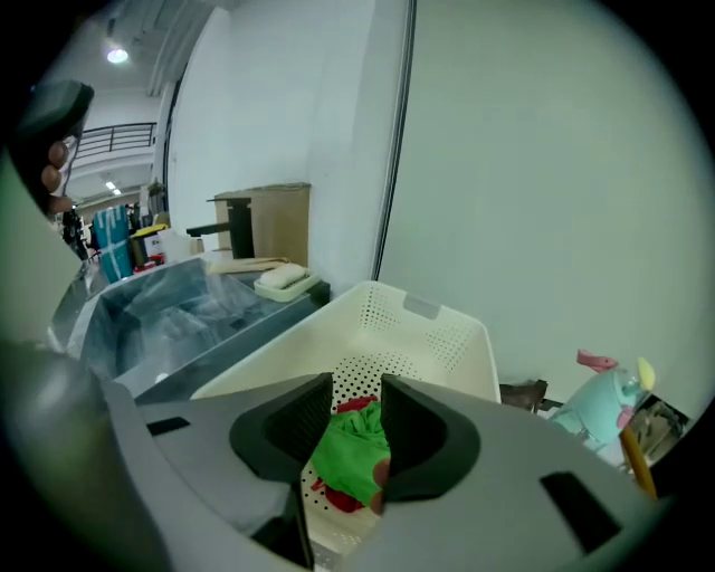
(1) Does the spot at pixel [391, 245] lie beyond 9 inches of the camera? Reply YES or NO.
Solution: YES
(2) Between the spot at pixel [322, 136] and the spot at pixel [478, 200], which is nearer the lens?
Solution: the spot at pixel [322, 136]
(3) How far is the spot at pixel [286, 229] from me, looking through this camera in inches?
Solution: ~15.5 inches
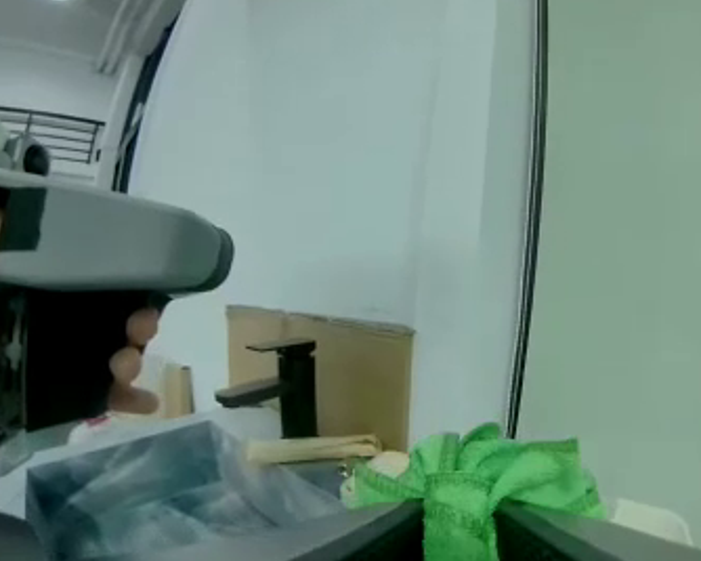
(4) Does the spot at pixel [525, 242] lie beyond 10 inches of the camera? Reply YES or NO.
Solution: YES
(5) Between the spot at pixel [441, 389] and the spot at pixel [336, 335], which is nearer the lens?
Solution: the spot at pixel [441, 389]
(6) How far is the spot at pixel [483, 364] from me, looking through this camera in inches?
Solution: ~17.0 inches
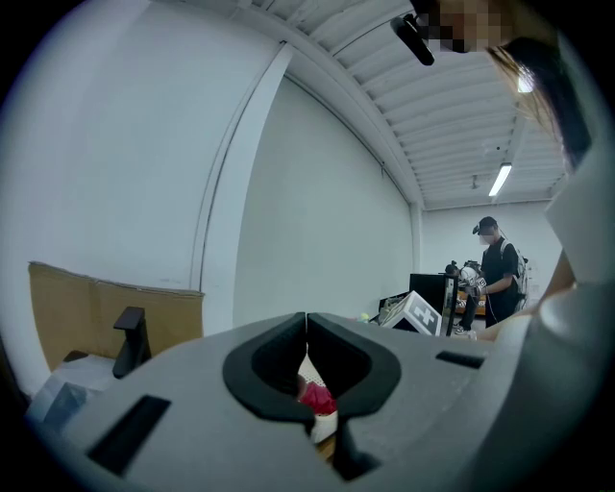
(7) Does the spot at pixel [412, 224] lie beyond 170 inches of the camera? Reply YES or NO.
Solution: NO
(8) Between the spot at pixel [355, 209] and the spot at pixel [333, 232], which is nearer the lens?
Solution: the spot at pixel [333, 232]
(9) How far is the spot at pixel [296, 256] from me, looking through this camera in inches?
Solution: ~33.0 inches
